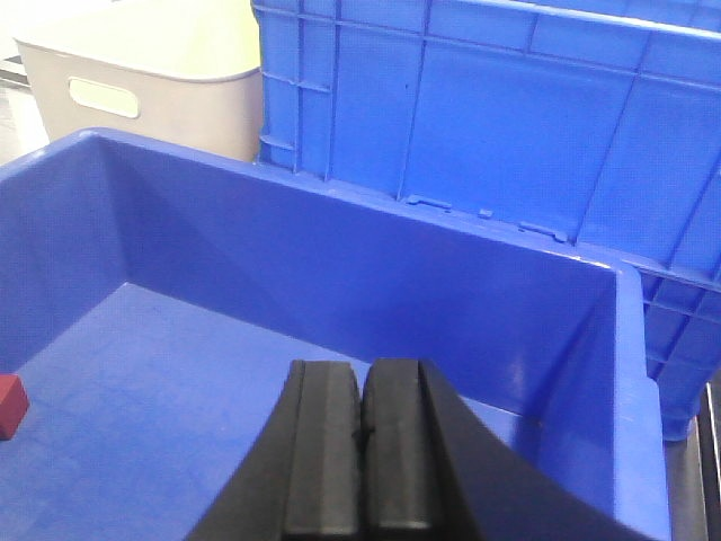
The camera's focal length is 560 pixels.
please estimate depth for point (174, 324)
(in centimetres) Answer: 55 centimetres.
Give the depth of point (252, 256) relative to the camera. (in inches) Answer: Depth: 20 inches.
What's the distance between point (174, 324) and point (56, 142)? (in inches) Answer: My estimate is 8 inches.
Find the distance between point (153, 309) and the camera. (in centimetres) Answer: I'd say 56 centimetres.
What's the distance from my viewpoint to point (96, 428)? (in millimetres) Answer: Roughly 446 millimetres.
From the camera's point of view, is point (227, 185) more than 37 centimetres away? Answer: Yes.
